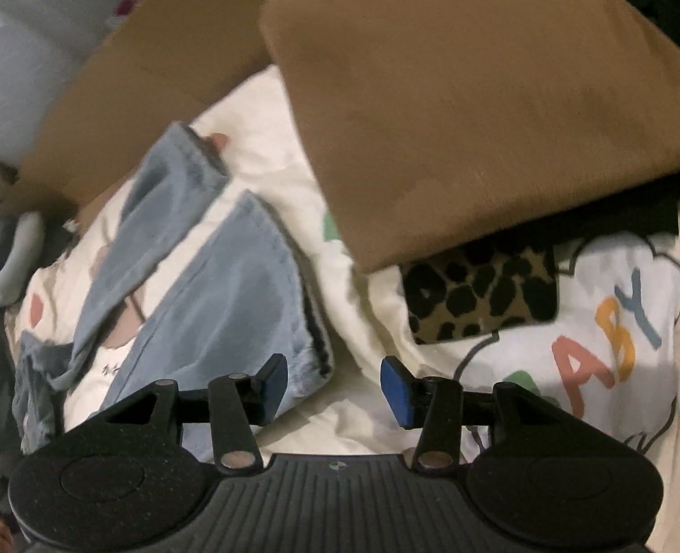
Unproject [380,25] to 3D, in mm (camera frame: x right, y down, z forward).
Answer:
(22, -143, 151)

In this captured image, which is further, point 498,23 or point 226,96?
point 226,96

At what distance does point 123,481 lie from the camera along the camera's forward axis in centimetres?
4.3

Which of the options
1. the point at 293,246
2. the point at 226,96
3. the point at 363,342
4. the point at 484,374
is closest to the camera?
the point at 484,374

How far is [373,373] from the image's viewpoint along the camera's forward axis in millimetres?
201

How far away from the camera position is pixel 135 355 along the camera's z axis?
0.335 m

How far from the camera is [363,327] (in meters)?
0.208

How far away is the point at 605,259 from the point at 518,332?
2.90 inches

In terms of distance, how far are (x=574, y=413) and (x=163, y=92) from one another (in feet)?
1.926

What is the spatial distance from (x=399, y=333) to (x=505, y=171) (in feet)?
0.377

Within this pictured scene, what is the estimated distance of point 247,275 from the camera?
0.284m

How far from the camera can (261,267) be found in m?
0.279

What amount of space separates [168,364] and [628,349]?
38.9cm

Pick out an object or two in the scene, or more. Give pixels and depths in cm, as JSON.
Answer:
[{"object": "brown cushion", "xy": [479, 113], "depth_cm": 13.5}]

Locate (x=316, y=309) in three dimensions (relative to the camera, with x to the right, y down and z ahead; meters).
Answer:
(-0.016, 0.022, 0.226)

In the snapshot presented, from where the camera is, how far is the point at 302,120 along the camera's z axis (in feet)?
0.561

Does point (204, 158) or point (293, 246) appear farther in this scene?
point (204, 158)

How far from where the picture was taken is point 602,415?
0.424ft
